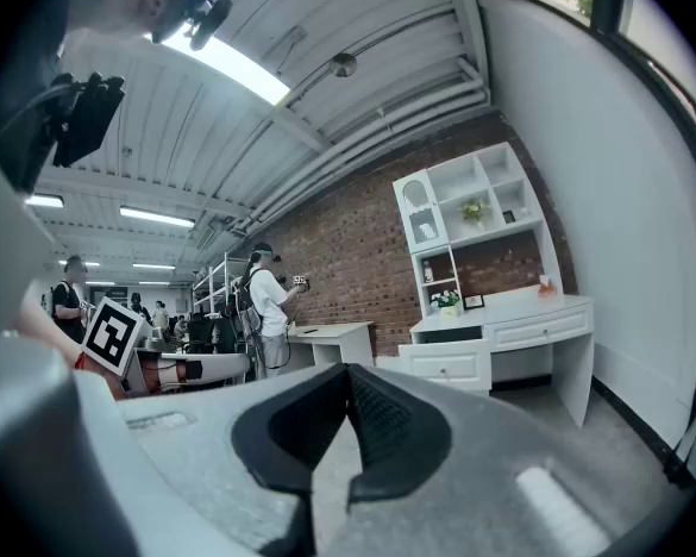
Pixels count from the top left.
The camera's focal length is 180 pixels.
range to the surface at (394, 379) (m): 0.09
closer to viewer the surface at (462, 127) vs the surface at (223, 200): surface at (462, 127)
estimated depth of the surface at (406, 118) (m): 1.36
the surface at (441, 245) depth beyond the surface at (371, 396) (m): 1.12
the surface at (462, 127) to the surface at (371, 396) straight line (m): 2.33
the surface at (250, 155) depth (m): 1.85
